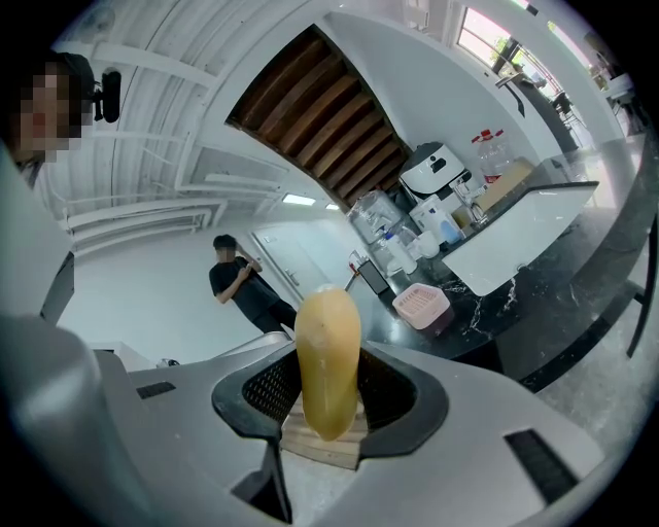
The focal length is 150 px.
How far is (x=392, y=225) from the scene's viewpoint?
56.62 inches

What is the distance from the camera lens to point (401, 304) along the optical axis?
334 millimetres

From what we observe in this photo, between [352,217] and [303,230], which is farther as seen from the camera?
[303,230]

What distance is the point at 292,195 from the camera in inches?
109.11

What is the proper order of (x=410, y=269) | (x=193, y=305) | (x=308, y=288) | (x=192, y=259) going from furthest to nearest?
(x=308, y=288) → (x=192, y=259) → (x=193, y=305) → (x=410, y=269)

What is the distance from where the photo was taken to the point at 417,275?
0.47 m

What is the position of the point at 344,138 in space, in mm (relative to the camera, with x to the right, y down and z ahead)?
(170, -1574, 1616)

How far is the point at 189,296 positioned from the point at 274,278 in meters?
1.14

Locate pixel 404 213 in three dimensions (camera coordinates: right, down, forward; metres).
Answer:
(0.720, -0.505, 1.402)

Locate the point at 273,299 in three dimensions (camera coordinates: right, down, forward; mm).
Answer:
(-610, 363, 1581)

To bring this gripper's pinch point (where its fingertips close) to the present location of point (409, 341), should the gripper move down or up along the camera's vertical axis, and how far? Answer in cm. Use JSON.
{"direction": "down", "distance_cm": 8.8}

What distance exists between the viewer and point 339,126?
4.620ft

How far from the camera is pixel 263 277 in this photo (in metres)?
2.08

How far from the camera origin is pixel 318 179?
196.7cm

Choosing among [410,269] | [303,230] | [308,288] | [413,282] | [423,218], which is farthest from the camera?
[303,230]

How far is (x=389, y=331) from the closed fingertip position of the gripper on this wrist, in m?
0.27

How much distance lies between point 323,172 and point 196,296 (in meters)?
2.11

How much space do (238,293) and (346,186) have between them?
2058 millimetres

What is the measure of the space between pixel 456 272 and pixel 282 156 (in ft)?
6.40

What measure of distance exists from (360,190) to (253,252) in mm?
1936

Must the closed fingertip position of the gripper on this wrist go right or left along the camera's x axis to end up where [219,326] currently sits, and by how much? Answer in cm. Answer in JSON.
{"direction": "left", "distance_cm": 114.7}

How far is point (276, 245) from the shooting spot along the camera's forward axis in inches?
102.33

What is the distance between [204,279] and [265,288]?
28.89 inches

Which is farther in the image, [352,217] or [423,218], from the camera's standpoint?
[352,217]

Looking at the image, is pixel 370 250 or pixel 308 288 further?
pixel 308 288

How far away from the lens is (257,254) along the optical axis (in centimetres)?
220.7

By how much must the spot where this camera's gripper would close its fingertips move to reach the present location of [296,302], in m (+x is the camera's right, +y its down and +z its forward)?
(-0.517, 0.509, 2.178)
